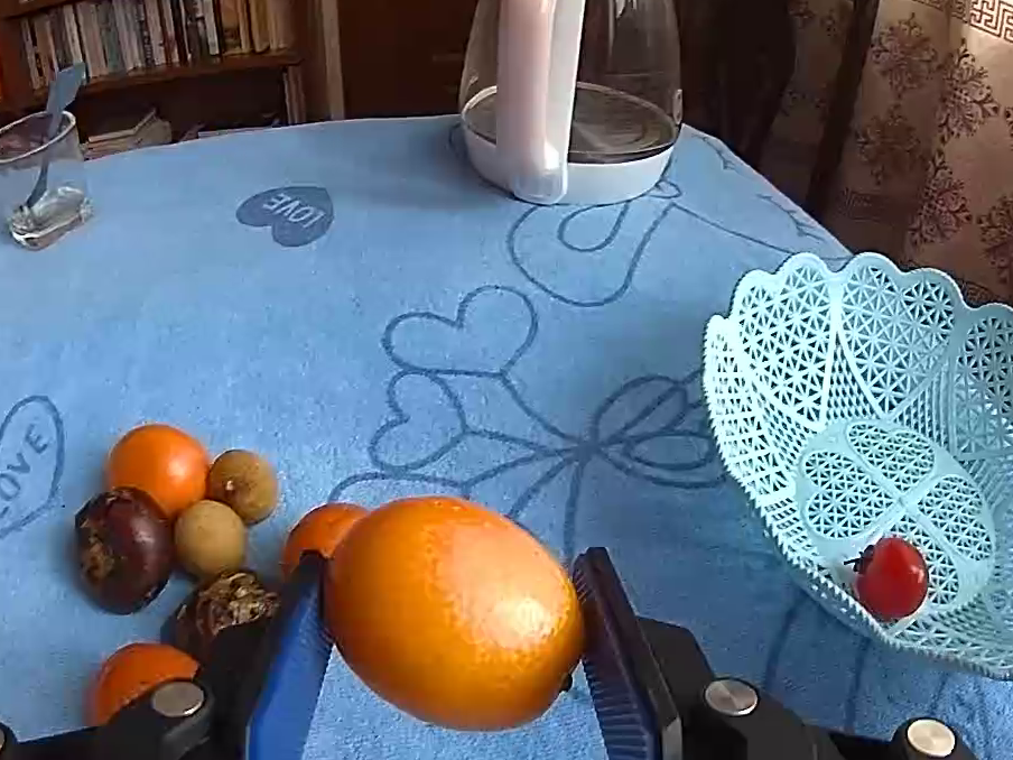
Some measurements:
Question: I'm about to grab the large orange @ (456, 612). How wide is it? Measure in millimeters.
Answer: 42

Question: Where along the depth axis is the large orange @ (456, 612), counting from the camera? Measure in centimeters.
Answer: 10

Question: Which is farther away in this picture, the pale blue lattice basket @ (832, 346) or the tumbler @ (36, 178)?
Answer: tumbler

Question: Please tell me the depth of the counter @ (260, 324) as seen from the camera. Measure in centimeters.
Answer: 33

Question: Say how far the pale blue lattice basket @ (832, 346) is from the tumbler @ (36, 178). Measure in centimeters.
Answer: 48

